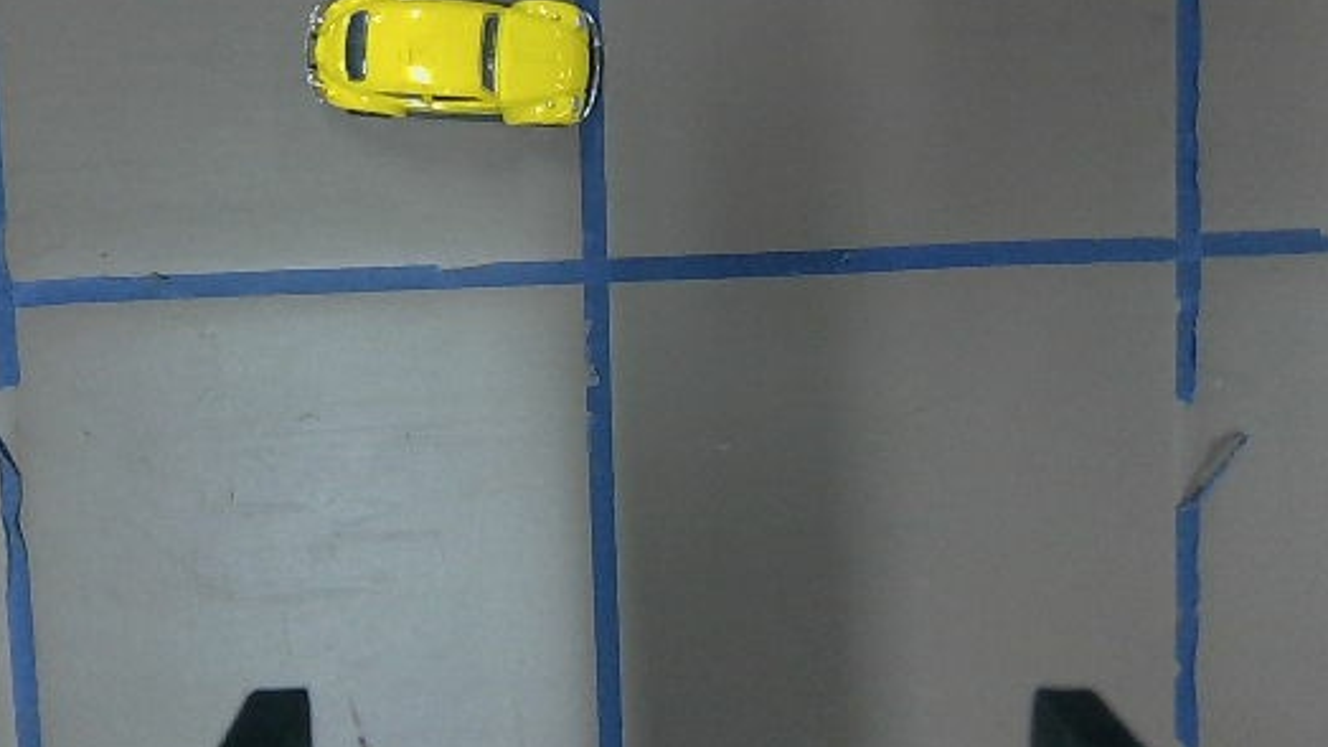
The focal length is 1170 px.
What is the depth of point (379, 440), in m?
0.481
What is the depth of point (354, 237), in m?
0.475
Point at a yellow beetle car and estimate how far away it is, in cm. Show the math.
Pixel: (387, 54)
Endpoints: (307, 49), (601, 65)
Apparent size = √((601 - 307)² + (65 - 49)²) = 294 px
Physical size ≈ 11.4 cm
Distance = focal length · physical size / apparent size = 1170 · 11.4 / 294 = 45.4 cm
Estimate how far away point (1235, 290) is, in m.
0.478
